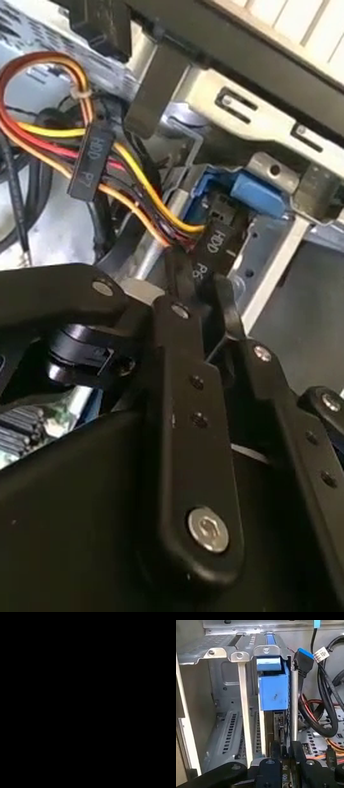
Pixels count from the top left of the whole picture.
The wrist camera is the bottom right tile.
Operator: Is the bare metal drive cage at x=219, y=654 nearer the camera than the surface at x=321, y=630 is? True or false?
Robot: true
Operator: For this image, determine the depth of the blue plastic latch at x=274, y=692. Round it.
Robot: 6 inches
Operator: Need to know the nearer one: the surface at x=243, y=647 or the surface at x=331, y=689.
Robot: the surface at x=243, y=647
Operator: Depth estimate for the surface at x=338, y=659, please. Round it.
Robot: 12 inches
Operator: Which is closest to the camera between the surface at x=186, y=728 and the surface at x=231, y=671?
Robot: the surface at x=186, y=728
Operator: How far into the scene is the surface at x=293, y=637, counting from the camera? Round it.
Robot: 11 inches
